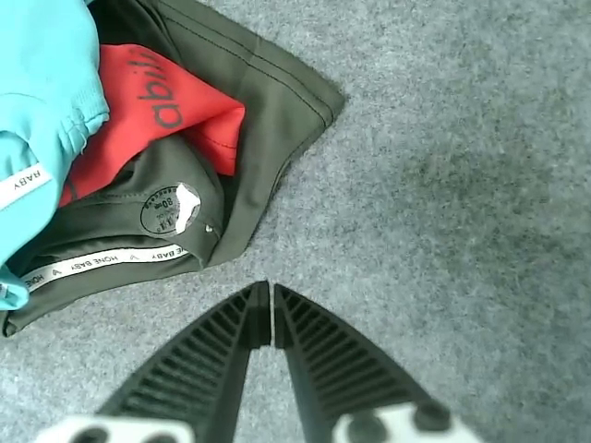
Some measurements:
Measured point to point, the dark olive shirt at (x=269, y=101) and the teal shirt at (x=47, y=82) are 10.8 centimetres apart.
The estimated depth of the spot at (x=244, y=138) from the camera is 23.9 centimetres.
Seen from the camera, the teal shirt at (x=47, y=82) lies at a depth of 17.6 centimetres.
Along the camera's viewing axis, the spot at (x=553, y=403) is 22.2 centimetres out.
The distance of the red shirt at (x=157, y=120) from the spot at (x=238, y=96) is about 6.6 centimetres.
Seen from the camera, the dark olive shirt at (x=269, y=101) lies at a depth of 23.5 centimetres.
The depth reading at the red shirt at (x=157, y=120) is 18.9 centimetres.
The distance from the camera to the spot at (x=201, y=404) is 8.1 centimetres.
